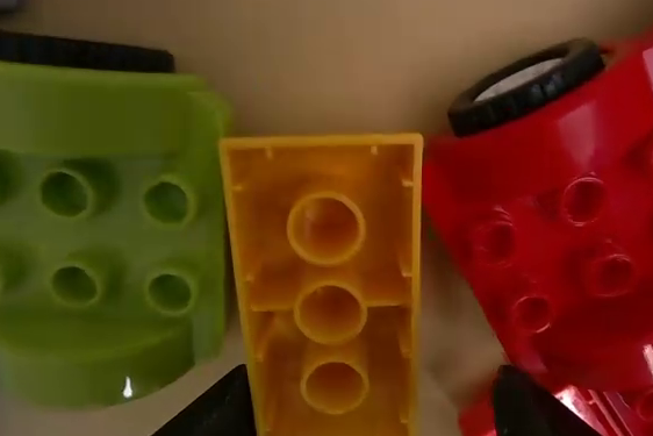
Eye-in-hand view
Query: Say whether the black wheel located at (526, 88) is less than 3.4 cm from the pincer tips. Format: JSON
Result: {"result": false}
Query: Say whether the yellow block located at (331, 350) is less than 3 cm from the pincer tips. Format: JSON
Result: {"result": true}
